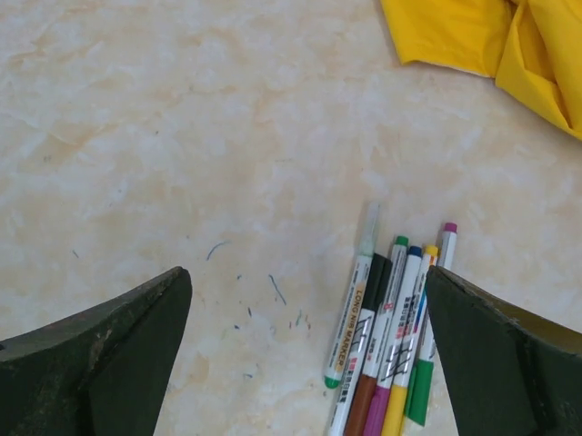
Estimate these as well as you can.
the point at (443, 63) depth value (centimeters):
30.9
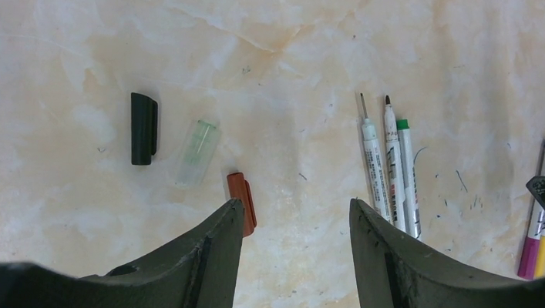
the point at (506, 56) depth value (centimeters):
29.2
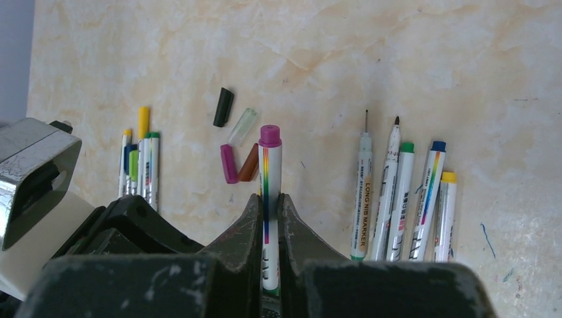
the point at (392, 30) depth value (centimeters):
23.2
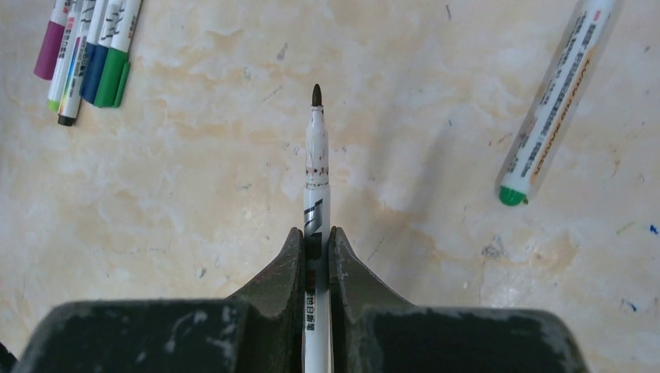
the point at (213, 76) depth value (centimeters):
20.9
